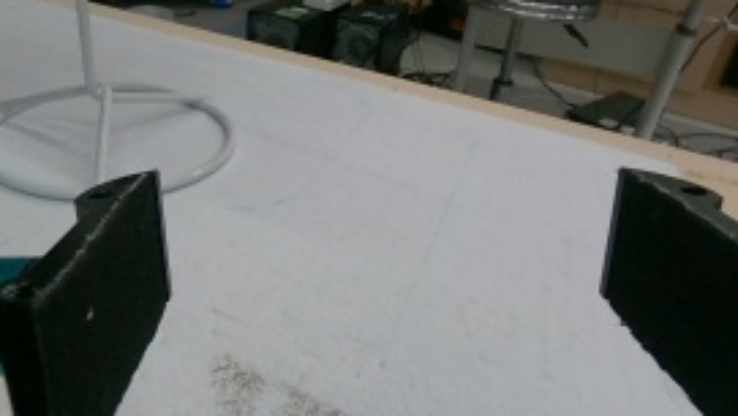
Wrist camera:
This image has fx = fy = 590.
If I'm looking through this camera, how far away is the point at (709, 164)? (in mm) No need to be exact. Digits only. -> 449
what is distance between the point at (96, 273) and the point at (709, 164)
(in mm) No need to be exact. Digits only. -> 472
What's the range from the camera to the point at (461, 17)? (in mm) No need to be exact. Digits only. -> 2725
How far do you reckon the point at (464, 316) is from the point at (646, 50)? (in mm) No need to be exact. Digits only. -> 2424
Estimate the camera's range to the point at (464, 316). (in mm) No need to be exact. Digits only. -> 244
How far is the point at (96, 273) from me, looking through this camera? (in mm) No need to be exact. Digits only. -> 73
